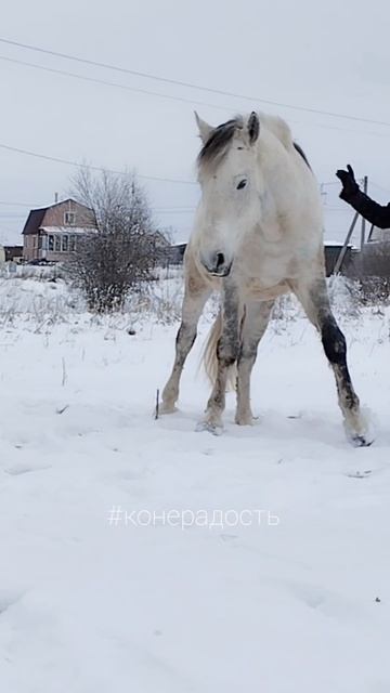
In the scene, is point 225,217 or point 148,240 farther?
point 148,240

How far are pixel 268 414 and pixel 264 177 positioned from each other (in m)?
1.81

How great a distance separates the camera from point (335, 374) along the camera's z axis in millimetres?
5105

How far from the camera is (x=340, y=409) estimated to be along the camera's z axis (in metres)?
5.26

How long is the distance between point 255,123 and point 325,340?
5.02 ft

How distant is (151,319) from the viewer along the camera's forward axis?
46.1 ft

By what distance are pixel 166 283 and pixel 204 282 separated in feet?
59.7

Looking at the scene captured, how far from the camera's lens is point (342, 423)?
496 centimetres

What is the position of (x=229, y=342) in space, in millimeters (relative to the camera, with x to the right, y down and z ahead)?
(248, -28, 5320)

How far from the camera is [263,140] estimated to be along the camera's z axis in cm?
505

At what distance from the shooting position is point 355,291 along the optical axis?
896 inches

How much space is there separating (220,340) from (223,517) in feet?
8.37

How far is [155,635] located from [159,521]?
3.23 feet

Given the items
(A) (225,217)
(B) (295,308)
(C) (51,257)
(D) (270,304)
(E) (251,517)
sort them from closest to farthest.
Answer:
1. (E) (251,517)
2. (A) (225,217)
3. (D) (270,304)
4. (B) (295,308)
5. (C) (51,257)

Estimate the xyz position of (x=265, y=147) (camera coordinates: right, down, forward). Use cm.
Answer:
(49, -137, 503)

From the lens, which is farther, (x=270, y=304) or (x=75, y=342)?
(x=75, y=342)

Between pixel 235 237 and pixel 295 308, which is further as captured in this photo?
pixel 295 308

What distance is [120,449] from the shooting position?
4086 mm

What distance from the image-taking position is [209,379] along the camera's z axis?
6.31 meters

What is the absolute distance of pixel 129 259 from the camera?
19.6m

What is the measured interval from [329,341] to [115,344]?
18.6ft

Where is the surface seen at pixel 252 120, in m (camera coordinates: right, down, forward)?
(0.38, -1.47, 4.76)

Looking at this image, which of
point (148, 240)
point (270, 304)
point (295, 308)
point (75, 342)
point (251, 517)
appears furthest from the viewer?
point (148, 240)
